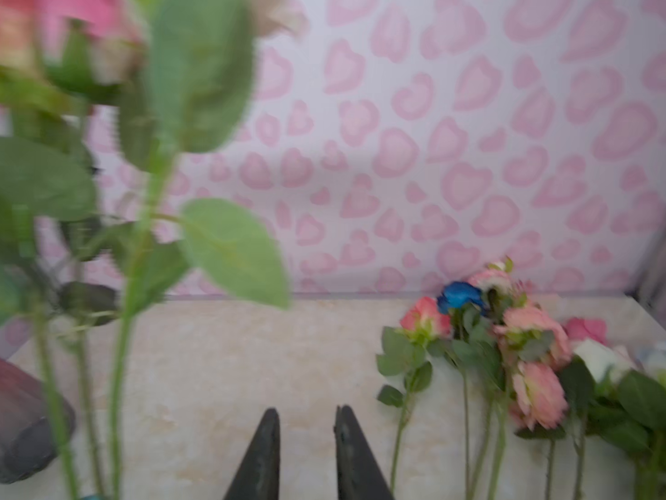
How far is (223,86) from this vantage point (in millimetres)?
105

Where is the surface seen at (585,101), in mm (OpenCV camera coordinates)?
(329, -184, 434)

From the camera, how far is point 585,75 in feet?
1.374

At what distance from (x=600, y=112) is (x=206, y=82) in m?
0.534

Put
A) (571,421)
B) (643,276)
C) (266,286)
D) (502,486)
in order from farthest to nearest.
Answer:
(643,276)
(571,421)
(502,486)
(266,286)

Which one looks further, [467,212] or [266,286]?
[467,212]

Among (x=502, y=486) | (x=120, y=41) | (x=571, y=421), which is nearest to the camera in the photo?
(x=120, y=41)

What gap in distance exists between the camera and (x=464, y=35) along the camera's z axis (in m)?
0.404

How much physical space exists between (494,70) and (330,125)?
22.5 centimetres

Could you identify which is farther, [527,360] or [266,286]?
[527,360]

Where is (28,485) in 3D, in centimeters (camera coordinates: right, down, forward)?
(-39.5, 28.5, 35.8)

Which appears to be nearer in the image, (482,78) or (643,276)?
(482,78)

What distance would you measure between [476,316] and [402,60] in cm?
36.0

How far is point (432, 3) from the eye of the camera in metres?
0.390

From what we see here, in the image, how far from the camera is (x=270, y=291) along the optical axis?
0.101 meters

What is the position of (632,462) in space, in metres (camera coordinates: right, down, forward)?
(0.316, 0.212, 0.354)

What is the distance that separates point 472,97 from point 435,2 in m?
0.121

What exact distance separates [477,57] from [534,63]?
7.1 centimetres

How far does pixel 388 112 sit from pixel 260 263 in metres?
0.415

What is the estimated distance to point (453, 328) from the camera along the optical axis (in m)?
0.490

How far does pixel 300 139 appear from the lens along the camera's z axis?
1.579ft

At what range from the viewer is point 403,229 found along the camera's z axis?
54.8 centimetres

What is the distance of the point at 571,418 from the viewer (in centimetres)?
36.4
